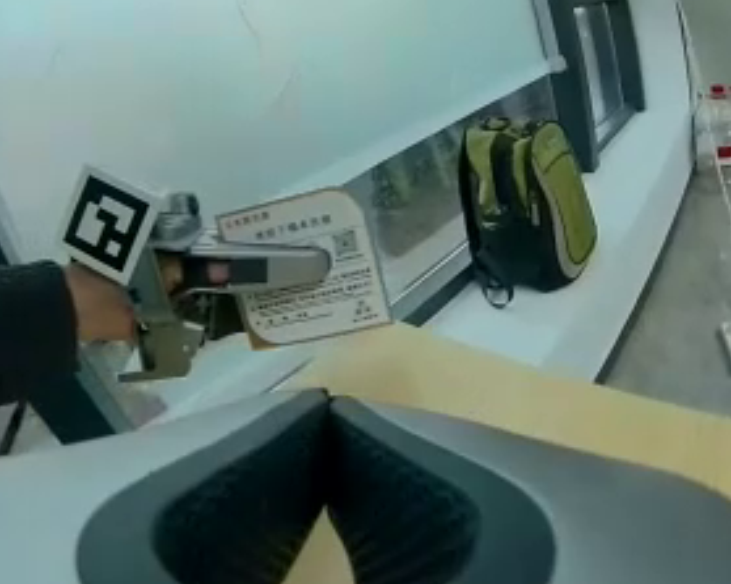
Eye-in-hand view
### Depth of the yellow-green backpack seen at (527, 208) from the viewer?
Approximately 0.815 meters.

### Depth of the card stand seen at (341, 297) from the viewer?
Approximately 0.303 meters.

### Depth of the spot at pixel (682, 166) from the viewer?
Approximately 1.493 meters.

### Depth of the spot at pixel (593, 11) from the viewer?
Approximately 1.489 meters.

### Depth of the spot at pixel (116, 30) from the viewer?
Approximately 0.441 meters.

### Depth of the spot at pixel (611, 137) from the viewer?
Approximately 1.546 meters.

